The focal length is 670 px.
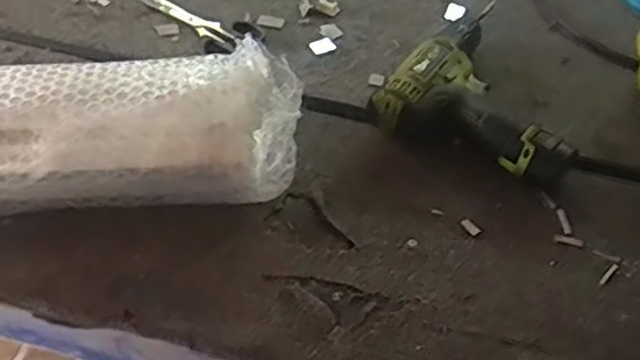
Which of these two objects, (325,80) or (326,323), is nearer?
(326,323)

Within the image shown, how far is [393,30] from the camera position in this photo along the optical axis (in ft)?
2.378

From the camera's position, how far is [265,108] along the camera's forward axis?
1.796 ft

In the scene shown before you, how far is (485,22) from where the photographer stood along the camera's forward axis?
2.491 feet

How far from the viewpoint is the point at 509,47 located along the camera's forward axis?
0.722 m

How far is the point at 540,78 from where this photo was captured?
705mm

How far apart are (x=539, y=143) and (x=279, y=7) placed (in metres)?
0.338

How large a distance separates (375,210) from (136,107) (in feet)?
0.700

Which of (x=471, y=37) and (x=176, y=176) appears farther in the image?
(x=471, y=37)

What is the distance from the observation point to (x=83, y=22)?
0.712m

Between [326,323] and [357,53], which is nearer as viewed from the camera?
[326,323]

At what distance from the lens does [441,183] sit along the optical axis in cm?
59.0

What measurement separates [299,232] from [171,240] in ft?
0.343

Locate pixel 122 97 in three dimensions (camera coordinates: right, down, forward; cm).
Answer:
(-15.5, -6.5, 53.0)

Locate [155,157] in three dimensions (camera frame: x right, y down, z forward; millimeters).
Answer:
(-129, -18, 531)

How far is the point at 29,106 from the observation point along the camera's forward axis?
0.528 m

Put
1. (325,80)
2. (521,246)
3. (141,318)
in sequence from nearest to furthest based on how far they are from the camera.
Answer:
(141,318) < (521,246) < (325,80)

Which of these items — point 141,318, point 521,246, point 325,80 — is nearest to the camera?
point 141,318

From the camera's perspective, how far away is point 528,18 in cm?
77.0

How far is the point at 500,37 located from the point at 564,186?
0.716ft

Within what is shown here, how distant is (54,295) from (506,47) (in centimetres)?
51.1

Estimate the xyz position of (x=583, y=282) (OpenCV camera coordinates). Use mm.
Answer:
(214, 83, 536)

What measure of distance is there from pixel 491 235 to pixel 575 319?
95 millimetres
